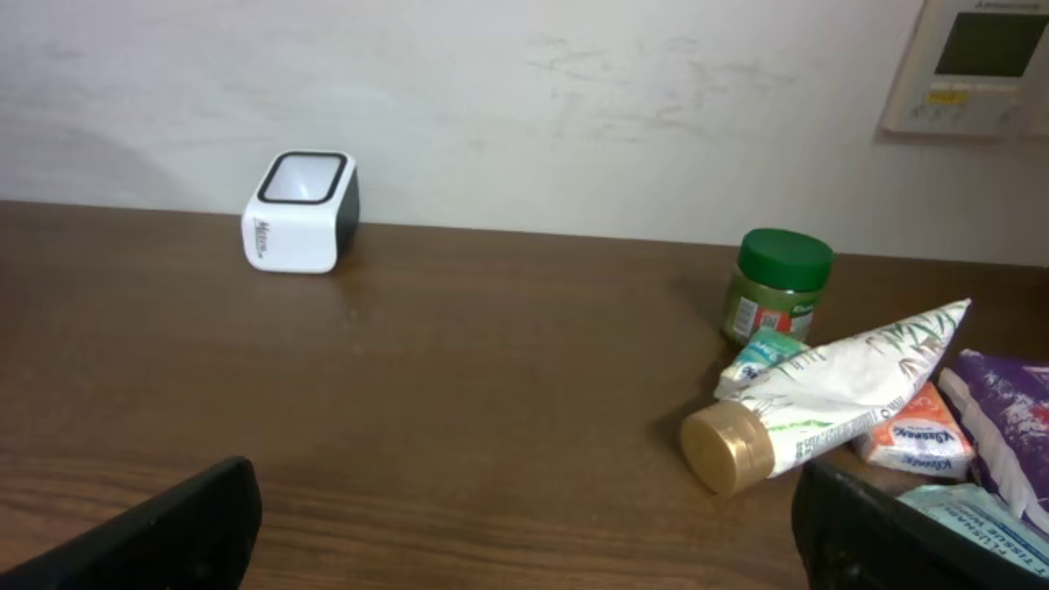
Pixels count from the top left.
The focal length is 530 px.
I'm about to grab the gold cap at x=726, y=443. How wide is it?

roughly 4.9 cm

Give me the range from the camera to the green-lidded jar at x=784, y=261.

roughly 39.1 cm

